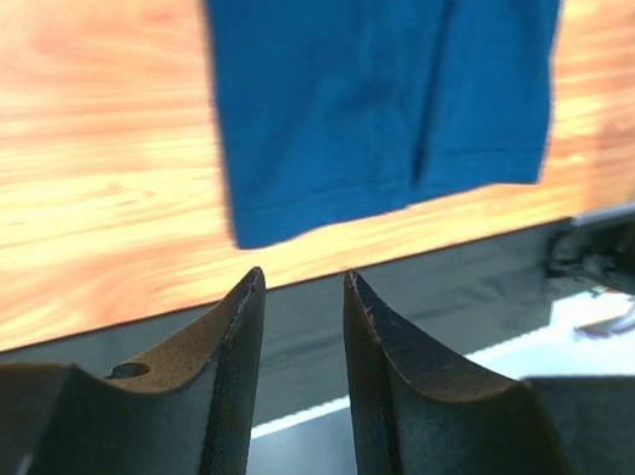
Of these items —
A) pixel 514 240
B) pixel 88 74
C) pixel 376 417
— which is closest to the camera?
pixel 376 417

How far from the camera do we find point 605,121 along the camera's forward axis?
383mm

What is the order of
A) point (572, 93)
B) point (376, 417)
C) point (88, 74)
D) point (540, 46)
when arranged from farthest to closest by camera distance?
1. point (572, 93)
2. point (540, 46)
3. point (88, 74)
4. point (376, 417)

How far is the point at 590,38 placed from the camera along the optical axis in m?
0.340

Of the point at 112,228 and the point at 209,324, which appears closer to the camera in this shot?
the point at 209,324

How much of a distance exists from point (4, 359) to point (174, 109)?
0.176m

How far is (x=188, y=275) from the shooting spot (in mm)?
295

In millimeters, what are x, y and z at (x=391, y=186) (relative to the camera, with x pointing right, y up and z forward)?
(48, 33, 311)

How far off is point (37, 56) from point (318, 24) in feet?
0.468

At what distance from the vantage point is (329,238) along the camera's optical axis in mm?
325

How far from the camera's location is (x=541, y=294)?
43.8 centimetres

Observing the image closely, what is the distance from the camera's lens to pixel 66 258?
0.854ft

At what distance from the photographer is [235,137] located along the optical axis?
26.3 cm

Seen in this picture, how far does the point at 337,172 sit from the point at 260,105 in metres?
0.064

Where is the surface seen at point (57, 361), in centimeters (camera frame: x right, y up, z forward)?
(-15.6, -7.4, 28.3)

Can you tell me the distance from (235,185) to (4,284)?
0.136 metres

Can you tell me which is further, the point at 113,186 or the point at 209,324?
the point at 113,186

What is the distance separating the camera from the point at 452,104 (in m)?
0.306

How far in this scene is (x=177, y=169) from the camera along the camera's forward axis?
0.864 feet

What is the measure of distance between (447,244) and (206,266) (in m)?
0.187

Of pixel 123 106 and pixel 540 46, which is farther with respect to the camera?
pixel 540 46

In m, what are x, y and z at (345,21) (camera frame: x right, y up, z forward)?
(0.016, 0.122, 0.263)

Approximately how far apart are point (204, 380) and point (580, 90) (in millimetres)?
384
